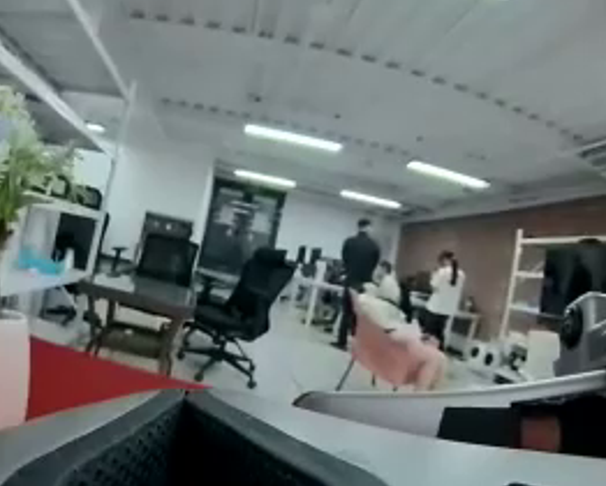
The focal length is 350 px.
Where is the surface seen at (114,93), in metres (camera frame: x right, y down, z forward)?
(-1.212, -1.023, 1.989)

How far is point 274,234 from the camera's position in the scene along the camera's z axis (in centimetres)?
463.3

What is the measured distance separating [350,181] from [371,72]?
197.2 cm

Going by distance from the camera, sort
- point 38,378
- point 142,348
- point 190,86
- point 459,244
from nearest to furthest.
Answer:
point 38,378 → point 142,348 → point 190,86 → point 459,244

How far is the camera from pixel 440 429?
96mm

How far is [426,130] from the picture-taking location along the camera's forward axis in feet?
14.393

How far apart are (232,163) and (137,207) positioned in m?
1.430

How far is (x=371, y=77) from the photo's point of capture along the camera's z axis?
132.65 inches

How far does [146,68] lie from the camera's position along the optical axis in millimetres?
3557

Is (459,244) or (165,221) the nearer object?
(165,221)

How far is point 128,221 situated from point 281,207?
2049mm

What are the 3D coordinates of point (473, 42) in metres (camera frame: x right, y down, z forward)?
(1.427, -1.501, 2.601)

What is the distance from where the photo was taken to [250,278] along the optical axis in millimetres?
2850

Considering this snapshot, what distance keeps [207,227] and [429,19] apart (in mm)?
3360

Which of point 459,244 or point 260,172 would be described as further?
point 459,244

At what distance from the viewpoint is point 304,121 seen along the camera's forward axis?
4.735m

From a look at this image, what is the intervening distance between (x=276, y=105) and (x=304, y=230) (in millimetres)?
1686

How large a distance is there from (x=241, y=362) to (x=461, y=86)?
3.205 m

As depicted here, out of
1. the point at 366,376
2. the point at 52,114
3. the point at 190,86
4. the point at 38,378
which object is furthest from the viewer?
the point at 190,86

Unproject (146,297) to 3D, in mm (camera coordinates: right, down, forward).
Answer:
(-774, 292, 1656)

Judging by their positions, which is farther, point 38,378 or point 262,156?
point 262,156

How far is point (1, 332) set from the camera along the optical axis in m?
0.213

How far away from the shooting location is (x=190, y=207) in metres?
4.463
